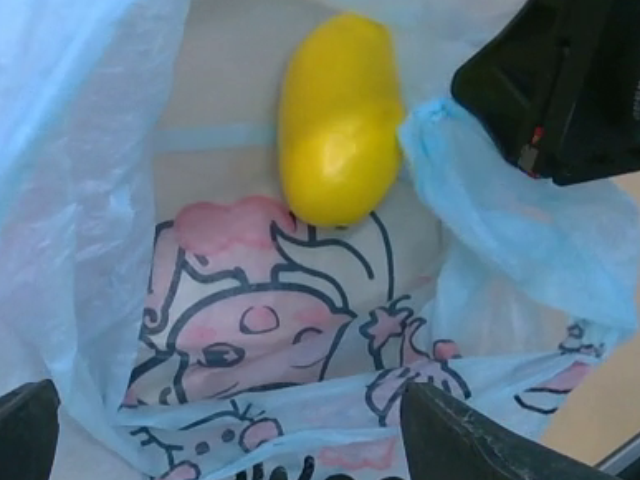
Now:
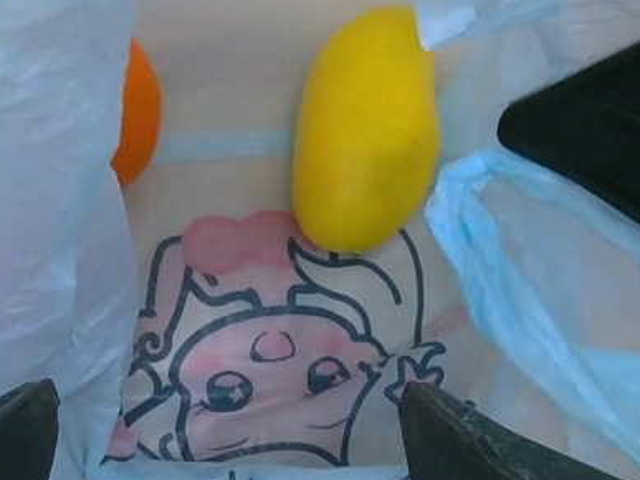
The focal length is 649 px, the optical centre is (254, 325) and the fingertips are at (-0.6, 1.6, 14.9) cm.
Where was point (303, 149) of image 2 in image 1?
[287, 138]
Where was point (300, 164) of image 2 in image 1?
[285, 150]
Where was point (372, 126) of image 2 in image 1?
[348, 117]
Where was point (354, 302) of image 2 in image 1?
[331, 278]
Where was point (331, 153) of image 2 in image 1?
[312, 141]
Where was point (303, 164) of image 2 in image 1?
[286, 153]
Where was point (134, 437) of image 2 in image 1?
[135, 393]
